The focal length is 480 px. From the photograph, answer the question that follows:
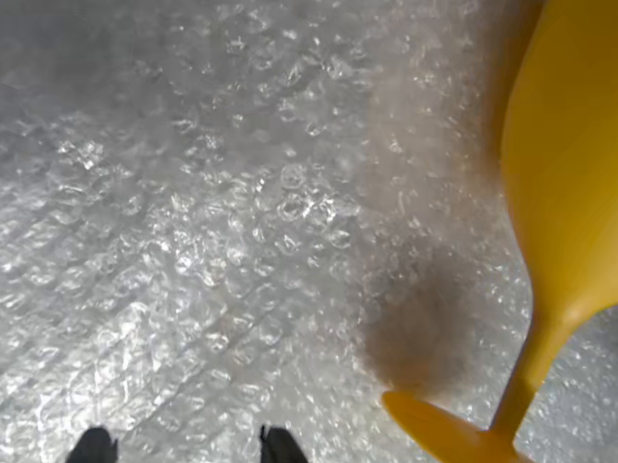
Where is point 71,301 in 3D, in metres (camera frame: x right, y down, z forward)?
(-0.072, 0.020, 0.135)

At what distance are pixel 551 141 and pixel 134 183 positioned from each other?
13.6 centimetres

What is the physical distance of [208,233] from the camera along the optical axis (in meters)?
0.155

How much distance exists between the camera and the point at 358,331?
0.646ft

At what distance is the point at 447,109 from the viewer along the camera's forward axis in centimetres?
19.7

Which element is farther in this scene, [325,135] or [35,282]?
[325,135]

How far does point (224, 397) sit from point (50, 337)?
65 millimetres

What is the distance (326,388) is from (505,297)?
0.092 meters

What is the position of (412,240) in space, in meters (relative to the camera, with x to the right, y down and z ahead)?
(0.037, 0.003, 0.201)

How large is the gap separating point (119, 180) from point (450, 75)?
130 millimetres

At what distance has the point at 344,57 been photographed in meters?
0.168

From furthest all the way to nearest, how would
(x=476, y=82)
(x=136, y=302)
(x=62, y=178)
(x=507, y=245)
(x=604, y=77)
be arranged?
(x=507, y=245) > (x=476, y=82) > (x=604, y=77) > (x=136, y=302) > (x=62, y=178)

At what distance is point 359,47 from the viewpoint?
0.171 meters

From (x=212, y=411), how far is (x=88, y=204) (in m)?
0.083

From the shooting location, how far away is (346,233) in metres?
0.184

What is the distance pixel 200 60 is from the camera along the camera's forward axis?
0.141 m

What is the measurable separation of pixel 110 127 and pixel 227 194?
4.3 cm

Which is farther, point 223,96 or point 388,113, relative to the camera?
point 388,113

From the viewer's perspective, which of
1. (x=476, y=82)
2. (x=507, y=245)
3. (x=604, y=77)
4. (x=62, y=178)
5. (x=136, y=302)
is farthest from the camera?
(x=507, y=245)

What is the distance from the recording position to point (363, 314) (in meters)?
0.196

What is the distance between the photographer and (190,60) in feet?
0.458

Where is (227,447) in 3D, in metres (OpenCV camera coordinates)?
(-0.031, 0.073, 0.176)

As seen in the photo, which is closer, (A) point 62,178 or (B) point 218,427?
(A) point 62,178
